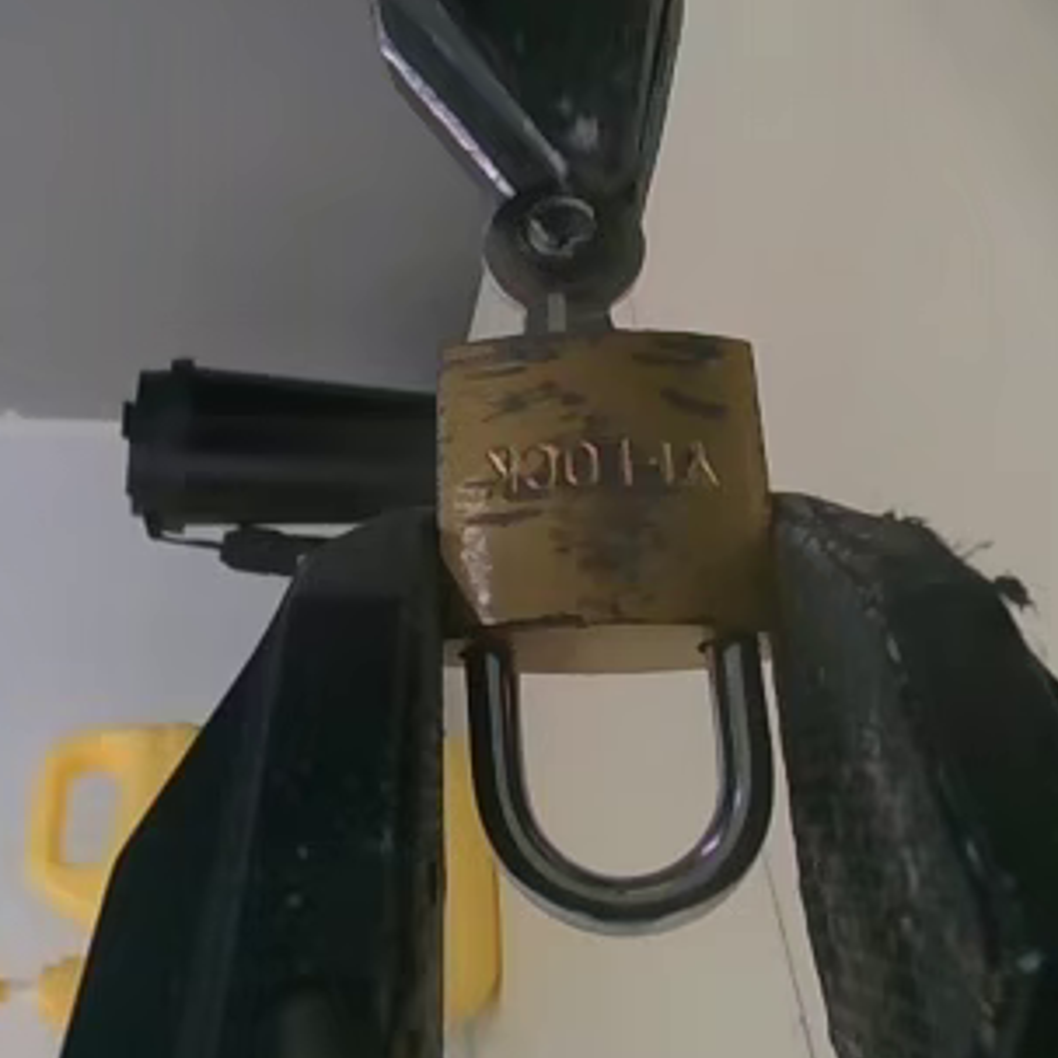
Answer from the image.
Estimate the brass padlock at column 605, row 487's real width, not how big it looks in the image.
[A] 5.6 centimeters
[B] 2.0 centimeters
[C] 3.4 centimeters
B
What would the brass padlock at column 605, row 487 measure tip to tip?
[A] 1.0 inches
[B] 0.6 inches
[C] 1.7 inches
C
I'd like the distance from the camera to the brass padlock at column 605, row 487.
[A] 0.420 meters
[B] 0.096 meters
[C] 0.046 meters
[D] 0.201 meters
B
